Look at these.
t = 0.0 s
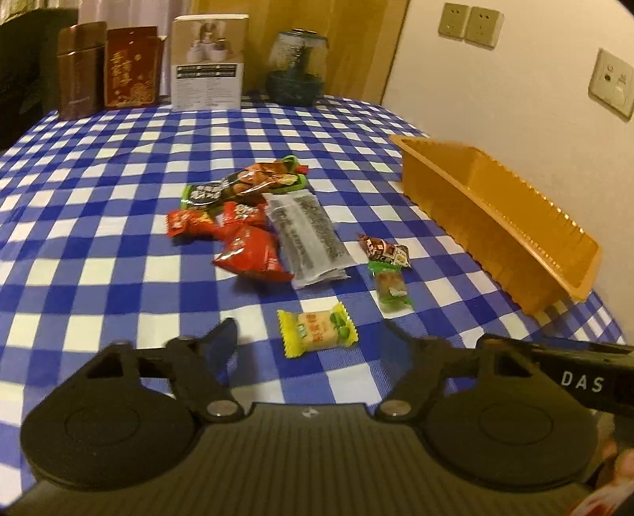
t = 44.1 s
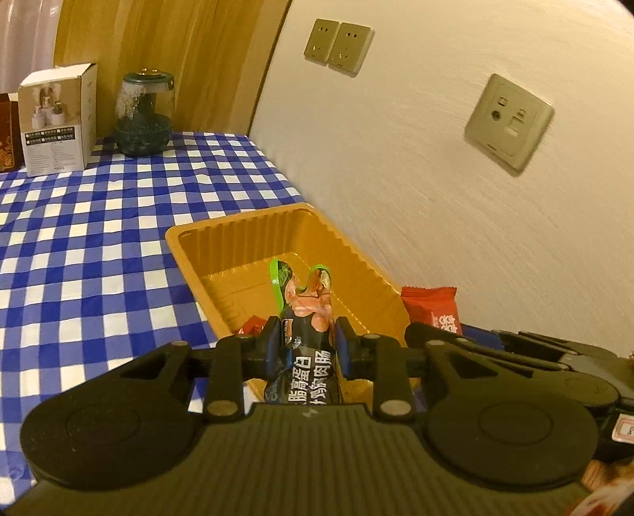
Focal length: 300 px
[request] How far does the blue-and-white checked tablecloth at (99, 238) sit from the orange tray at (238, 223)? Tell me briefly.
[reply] Estimated: 199 millimeters.
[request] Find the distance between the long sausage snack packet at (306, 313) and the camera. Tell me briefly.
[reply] About 144 millimeters.
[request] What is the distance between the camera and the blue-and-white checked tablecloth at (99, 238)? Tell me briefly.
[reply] 326 millimeters, roughly.
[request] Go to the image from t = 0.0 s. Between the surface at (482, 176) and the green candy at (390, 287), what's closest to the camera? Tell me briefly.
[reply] The green candy at (390, 287), I think.
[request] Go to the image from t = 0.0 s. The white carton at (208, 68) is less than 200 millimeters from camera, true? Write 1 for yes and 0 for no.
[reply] 0
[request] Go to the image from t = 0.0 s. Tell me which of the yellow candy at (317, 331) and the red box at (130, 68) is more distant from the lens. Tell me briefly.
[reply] It's the red box.
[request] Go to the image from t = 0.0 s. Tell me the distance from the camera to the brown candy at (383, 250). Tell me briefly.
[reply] The brown candy at (383, 250) sits about 234 millimeters away.
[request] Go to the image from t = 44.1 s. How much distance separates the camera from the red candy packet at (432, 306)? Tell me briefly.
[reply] Approximately 192 millimeters.
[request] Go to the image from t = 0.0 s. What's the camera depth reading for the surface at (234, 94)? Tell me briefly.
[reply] I'd estimate 477 millimeters.
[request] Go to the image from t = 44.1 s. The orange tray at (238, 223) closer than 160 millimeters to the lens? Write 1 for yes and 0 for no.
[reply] 0
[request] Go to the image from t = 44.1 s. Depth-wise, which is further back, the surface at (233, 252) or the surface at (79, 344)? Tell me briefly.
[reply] The surface at (233, 252) is further away.
